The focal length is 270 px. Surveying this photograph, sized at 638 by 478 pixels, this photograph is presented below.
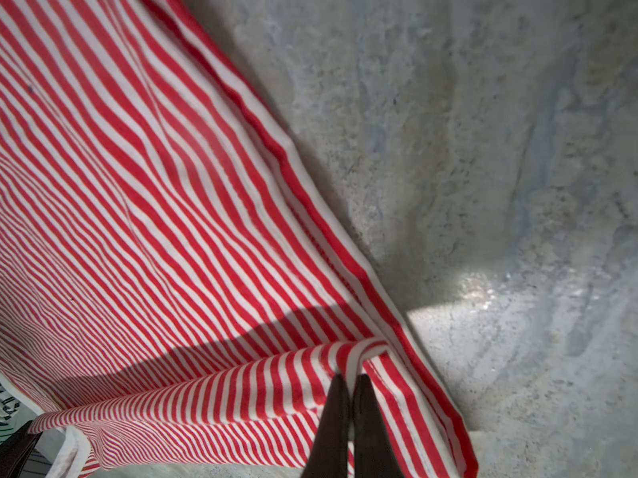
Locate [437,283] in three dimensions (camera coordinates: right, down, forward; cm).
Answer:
(4.1, 1.4, 8.8)

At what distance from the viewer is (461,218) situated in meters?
0.077

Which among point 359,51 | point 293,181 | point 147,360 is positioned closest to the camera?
point 359,51

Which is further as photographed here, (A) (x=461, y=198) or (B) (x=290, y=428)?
(B) (x=290, y=428)

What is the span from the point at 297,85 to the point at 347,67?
0.63 inches

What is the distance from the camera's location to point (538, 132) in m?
0.062

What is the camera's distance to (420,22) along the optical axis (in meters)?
0.063

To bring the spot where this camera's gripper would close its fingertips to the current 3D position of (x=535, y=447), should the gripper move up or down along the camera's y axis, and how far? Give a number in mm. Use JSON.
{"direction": "down", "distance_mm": 29}

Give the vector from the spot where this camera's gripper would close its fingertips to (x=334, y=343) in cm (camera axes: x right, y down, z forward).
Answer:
(-0.2, -0.8, 2.0)

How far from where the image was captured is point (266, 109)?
0.088 metres

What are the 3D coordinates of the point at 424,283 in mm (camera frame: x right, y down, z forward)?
(37, 14, 90)

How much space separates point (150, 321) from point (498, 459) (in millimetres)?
197

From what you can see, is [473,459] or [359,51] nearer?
[359,51]

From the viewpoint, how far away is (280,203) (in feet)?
0.320

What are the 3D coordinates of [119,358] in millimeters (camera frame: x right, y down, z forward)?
(-150, 85, 220)

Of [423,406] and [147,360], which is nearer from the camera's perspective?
[423,406]

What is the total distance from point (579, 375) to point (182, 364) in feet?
0.677

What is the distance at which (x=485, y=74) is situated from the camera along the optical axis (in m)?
0.062

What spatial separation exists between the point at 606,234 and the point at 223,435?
22.1cm

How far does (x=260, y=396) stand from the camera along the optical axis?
0.140 metres

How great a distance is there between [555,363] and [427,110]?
88 mm

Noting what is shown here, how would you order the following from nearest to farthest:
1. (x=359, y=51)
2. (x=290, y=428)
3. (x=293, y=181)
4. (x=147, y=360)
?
(x=359, y=51) → (x=293, y=181) → (x=290, y=428) → (x=147, y=360)

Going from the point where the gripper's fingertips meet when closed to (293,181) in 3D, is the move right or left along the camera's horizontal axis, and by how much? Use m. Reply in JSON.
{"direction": "left", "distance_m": 0.018}

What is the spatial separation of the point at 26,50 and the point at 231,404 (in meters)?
0.169

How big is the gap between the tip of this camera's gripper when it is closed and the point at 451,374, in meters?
0.044

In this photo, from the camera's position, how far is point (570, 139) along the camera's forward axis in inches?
2.35

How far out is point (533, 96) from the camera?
59 millimetres
